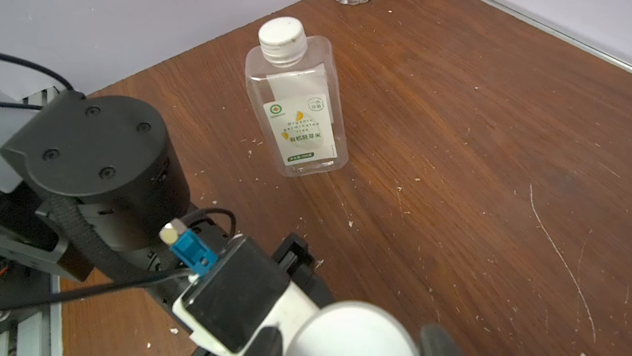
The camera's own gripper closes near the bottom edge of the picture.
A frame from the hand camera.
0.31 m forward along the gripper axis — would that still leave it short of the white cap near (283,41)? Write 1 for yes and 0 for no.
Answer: 0
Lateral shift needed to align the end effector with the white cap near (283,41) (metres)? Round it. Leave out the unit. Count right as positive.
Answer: -0.05
